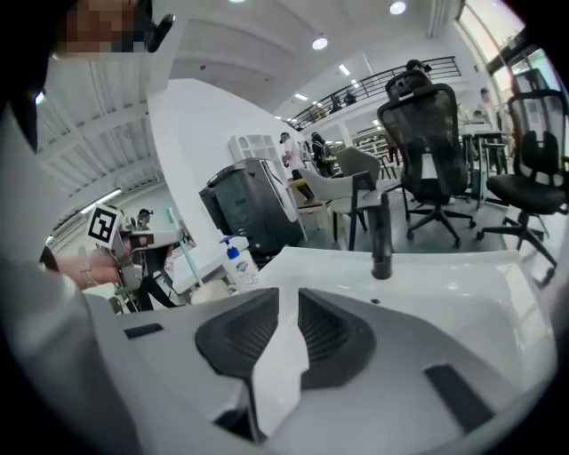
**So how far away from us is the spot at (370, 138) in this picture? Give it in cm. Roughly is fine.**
438

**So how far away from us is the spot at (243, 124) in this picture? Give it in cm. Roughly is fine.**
256

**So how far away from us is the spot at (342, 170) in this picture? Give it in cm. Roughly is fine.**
113

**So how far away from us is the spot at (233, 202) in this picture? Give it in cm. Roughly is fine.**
123

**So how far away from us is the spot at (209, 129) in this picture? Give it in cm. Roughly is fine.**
202

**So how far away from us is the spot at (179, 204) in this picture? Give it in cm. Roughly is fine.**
114

